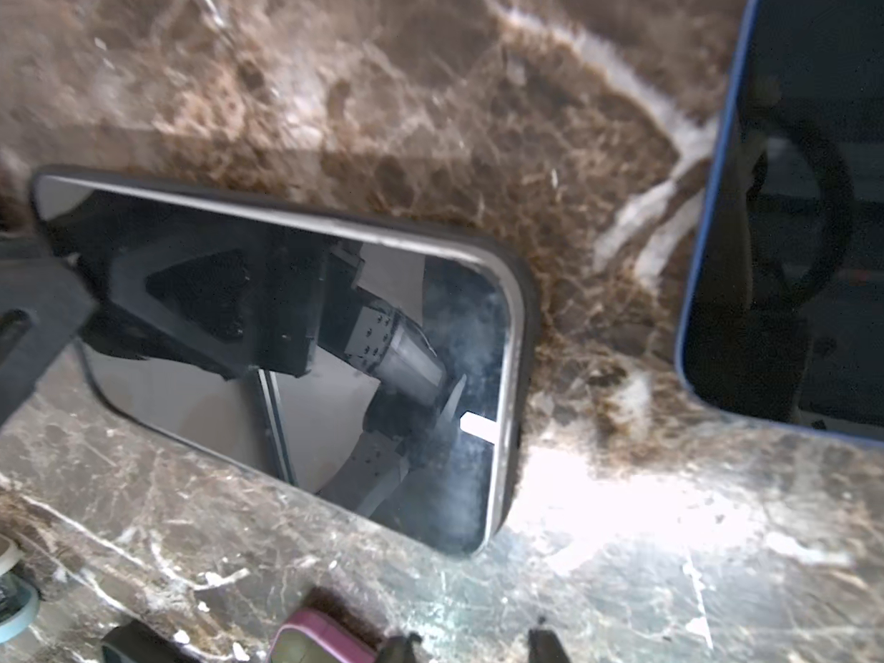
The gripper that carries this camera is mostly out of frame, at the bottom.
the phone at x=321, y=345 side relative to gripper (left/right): left
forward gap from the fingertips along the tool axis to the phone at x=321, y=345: 4.8 cm
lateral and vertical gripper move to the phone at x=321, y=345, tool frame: left: 3.5 cm and up: 4.3 cm
